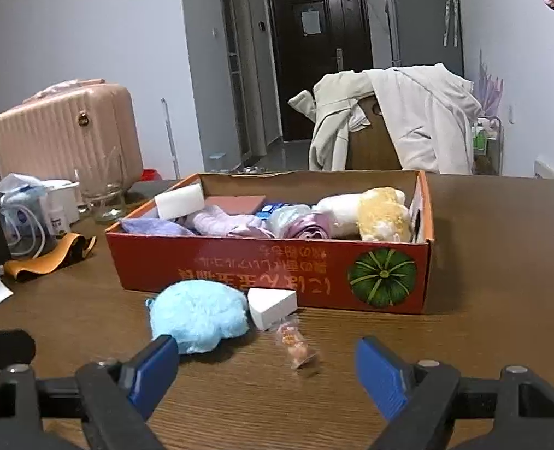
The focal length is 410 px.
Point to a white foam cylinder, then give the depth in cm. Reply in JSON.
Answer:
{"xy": [181, 200], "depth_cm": 47.4}

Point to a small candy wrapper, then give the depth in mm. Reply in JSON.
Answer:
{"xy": [294, 341], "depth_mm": 303}

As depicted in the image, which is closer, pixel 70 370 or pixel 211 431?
pixel 211 431

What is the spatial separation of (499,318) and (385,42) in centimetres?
460.8

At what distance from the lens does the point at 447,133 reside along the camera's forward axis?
110.2 centimetres

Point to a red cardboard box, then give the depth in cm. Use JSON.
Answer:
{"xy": [268, 271], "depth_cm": 36.2}

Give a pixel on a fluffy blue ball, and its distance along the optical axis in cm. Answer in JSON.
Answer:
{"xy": [198, 315], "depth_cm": 31.9}

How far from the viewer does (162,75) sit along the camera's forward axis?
279.4 cm

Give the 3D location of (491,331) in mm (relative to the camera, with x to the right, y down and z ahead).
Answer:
(182, 87, 300)

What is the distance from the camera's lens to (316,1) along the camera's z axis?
425.2cm

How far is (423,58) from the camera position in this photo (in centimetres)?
276.8

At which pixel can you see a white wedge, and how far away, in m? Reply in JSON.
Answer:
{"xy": [272, 308], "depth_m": 0.343}

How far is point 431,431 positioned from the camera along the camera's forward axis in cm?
6.1

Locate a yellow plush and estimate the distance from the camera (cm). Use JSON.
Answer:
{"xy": [383, 208], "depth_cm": 43.3}

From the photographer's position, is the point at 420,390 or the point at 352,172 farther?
the point at 352,172

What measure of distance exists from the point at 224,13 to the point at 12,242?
11.210 feet

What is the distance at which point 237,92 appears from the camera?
12.427 ft

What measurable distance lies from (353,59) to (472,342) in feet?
15.280

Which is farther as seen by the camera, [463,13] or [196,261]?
[463,13]

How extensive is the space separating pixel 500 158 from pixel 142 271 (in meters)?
2.067

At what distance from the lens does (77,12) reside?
269.8cm

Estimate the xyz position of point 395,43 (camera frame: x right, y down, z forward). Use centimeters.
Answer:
(89.7, -137.6, 277.2)

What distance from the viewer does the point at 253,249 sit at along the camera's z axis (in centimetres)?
35.5
